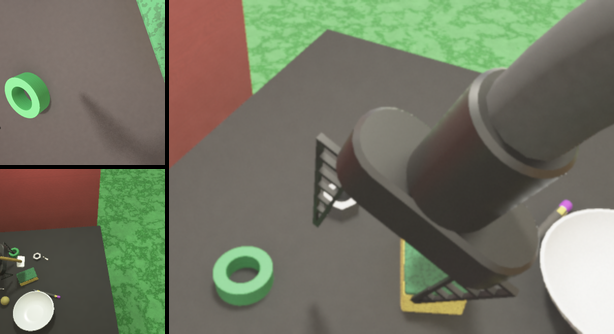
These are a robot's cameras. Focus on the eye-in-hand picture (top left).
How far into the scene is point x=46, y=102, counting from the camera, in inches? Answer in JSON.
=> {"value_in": 7.1}
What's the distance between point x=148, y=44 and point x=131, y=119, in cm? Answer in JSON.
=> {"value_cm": 7.3}
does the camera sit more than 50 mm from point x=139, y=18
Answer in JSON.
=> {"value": true}
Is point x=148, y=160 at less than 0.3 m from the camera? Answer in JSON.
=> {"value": true}
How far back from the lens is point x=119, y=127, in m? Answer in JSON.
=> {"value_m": 0.156}
